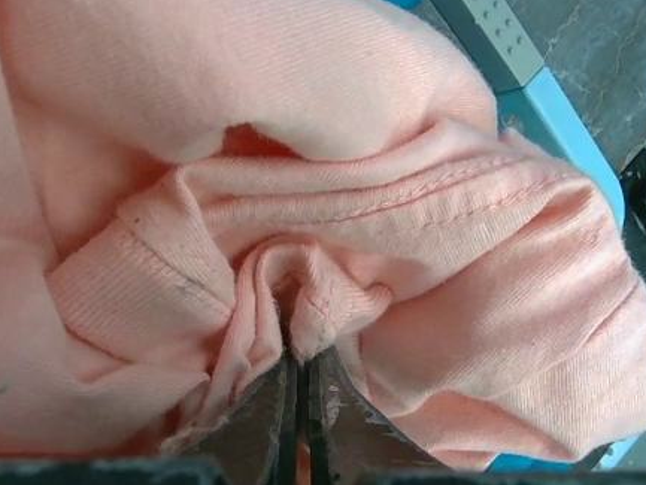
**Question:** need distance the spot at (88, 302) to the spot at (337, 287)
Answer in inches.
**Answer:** 2.0

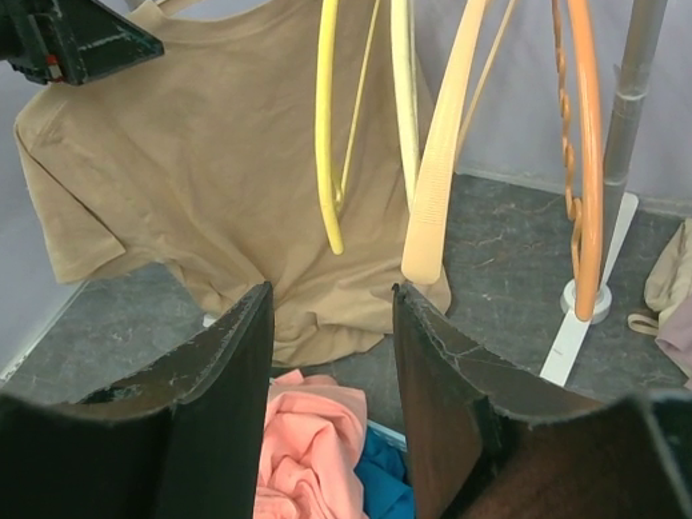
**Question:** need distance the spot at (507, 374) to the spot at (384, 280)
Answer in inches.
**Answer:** 23.4

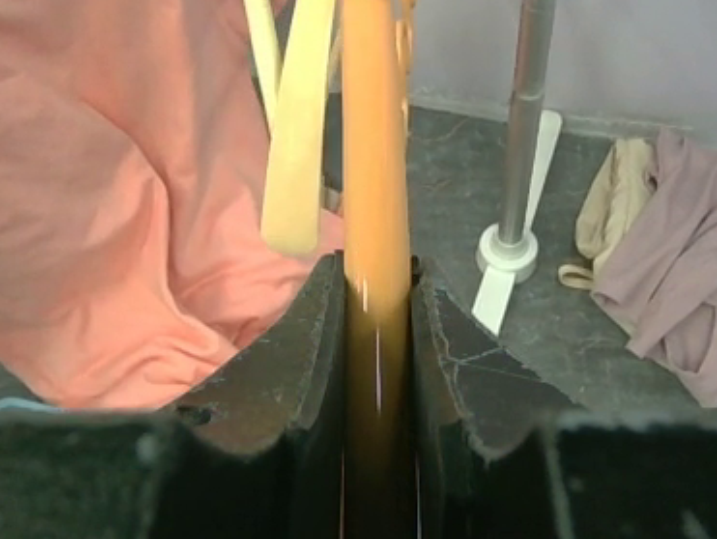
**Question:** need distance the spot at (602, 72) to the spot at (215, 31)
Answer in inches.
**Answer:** 15.7

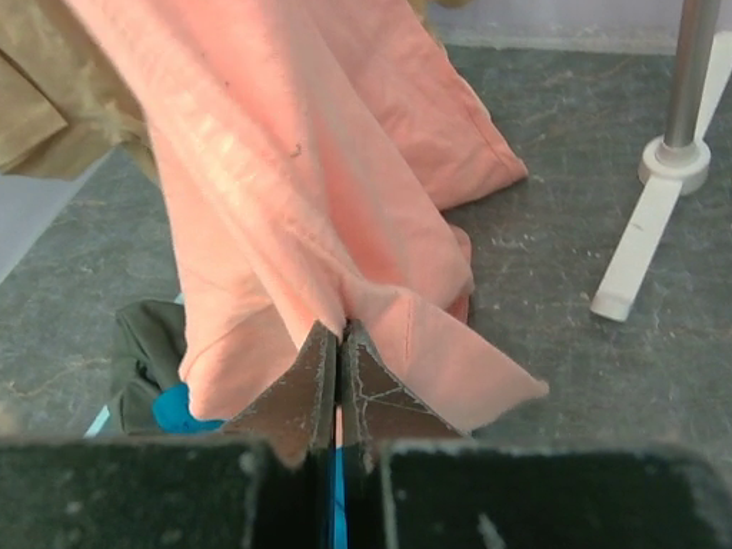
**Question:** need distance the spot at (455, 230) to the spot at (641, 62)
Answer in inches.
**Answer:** 12.1

